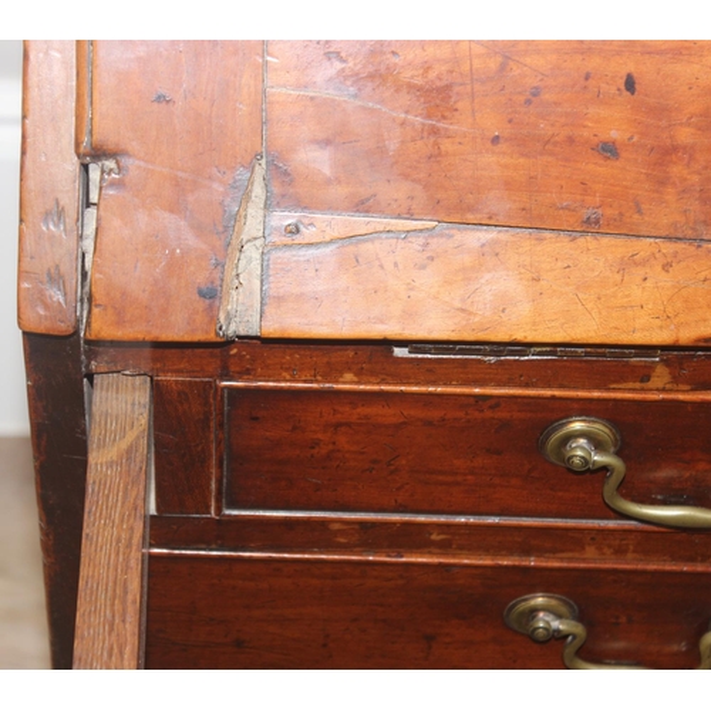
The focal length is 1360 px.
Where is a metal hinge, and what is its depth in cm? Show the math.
Position in the image: (521, 351)
Edge pixels: (393, 349), (657, 354)
Span in the image = √((657 − 393)² + (354 − 349)²) = 264 px
Physical span ≈ 12.9 cm
Depth = focal length × physical span ÷ span in the image = 1360 × 12.9 ÷ 264 = 66.5 cm
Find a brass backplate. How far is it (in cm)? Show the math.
Position in the image: (578, 434)
Edge pixels: (538, 444), (617, 431)
Span in the image = √((617 − 538)² + (444 − 431)²) = 80 px
Physical span ≈ 4.1 cm
Depth = focal length × physical span ÷ span in the image = 1360 × 4.1 ÷ 80 = 69.7 cm
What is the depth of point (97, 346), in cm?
66.1
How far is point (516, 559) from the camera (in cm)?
74.1
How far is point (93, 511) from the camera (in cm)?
66.5
